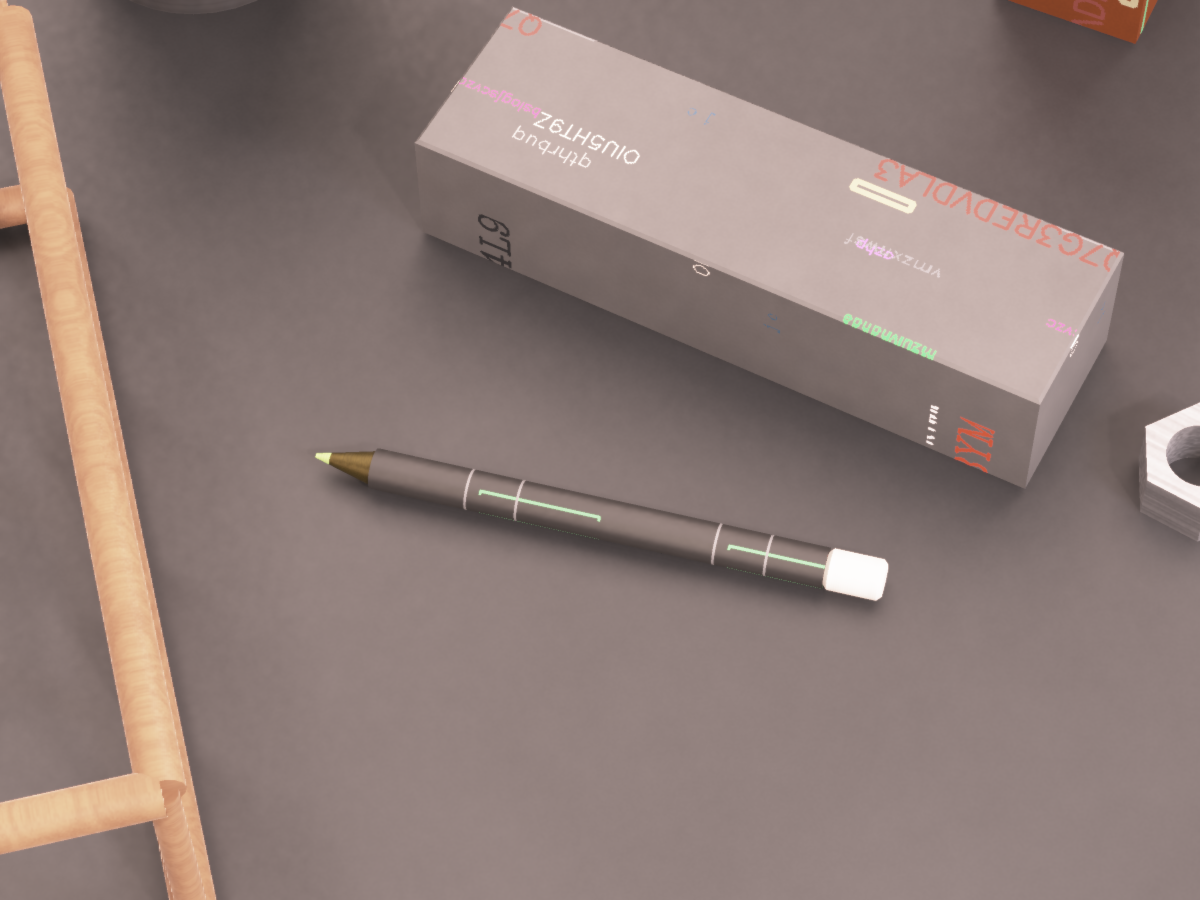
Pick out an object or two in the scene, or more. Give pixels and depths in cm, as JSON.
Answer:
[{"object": "pen", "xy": [615, 521], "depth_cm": 75.4}]

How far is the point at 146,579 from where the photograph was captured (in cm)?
74.7

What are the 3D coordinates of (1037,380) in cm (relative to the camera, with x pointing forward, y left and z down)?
(74.1, -9.8, -1.6)

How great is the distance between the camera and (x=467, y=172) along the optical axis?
78.0cm

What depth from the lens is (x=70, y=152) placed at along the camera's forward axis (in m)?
0.826

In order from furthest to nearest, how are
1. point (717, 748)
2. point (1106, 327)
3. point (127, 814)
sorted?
point (1106, 327)
point (717, 748)
point (127, 814)

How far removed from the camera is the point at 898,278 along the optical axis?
757 millimetres

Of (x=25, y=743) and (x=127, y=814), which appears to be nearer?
(x=127, y=814)

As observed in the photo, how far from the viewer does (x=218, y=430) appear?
780mm

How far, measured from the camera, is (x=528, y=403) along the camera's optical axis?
0.783 m

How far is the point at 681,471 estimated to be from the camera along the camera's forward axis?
77.2 centimetres

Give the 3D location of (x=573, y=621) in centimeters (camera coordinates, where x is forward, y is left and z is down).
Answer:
(75.0, 0.6, 3.9)

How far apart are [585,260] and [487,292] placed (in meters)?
0.030

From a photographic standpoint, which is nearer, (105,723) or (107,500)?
(107,500)

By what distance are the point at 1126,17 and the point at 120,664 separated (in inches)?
12.81

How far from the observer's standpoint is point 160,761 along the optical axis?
645mm

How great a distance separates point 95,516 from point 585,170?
16.1 cm

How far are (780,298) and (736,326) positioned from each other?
21 millimetres
